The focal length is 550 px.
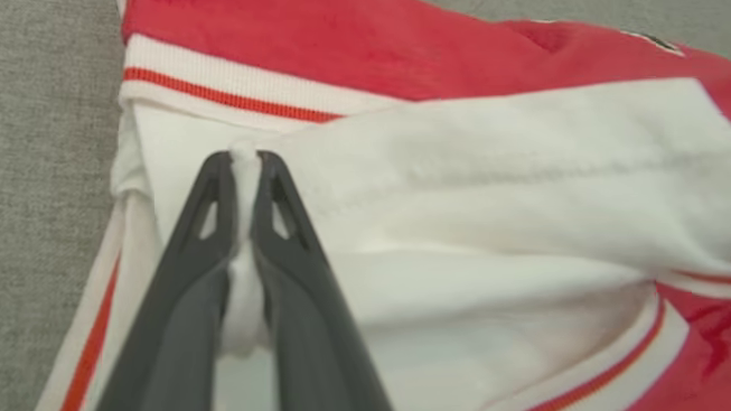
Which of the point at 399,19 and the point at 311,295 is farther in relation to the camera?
the point at 399,19

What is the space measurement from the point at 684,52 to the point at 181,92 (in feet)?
0.678

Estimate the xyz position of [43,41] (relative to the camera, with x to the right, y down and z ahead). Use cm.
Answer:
(-8.9, -4.5, 13.3)

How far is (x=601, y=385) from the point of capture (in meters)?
0.151

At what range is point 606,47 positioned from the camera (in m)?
0.203

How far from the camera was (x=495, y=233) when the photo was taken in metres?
0.123

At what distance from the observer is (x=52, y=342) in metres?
0.108

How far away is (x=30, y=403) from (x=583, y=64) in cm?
18.7

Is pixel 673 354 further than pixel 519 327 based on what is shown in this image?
Yes

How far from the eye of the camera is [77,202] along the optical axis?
12.1cm

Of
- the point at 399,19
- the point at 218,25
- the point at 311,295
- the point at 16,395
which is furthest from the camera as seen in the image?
the point at 399,19

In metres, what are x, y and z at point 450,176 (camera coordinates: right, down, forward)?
(0.017, -0.006, 0.119)

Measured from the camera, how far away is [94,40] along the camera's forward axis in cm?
14.0

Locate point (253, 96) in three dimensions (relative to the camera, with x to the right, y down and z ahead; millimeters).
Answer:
(-26, -26, 126)

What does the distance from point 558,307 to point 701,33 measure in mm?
209

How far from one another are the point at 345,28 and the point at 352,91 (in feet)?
0.065

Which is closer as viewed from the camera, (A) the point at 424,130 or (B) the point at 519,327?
(A) the point at 424,130

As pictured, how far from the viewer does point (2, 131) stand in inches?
4.65

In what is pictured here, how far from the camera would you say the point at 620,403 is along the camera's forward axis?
155mm

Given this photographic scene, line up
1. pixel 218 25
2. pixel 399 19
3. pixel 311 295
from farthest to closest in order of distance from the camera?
pixel 399 19 > pixel 218 25 > pixel 311 295

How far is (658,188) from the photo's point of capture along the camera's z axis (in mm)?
138

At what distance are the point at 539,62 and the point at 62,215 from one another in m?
0.152

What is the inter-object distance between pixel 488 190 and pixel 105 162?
90 millimetres
